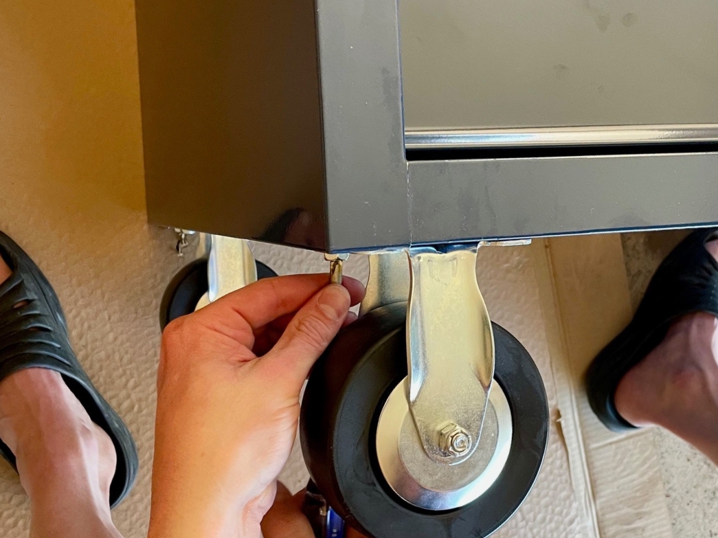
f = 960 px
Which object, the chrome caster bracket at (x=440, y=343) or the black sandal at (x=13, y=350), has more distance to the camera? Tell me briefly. The black sandal is the more distant one.
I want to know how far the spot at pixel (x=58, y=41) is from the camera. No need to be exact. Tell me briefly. Roughly 78 cm from the viewpoint.
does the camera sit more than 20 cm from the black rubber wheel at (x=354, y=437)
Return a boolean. True
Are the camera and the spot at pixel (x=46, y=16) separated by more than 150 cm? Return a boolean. False
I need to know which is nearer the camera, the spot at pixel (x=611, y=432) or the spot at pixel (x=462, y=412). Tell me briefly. Going with the spot at pixel (x=462, y=412).
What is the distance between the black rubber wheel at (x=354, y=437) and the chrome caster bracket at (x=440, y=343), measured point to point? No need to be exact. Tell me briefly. It comes to 7 cm.
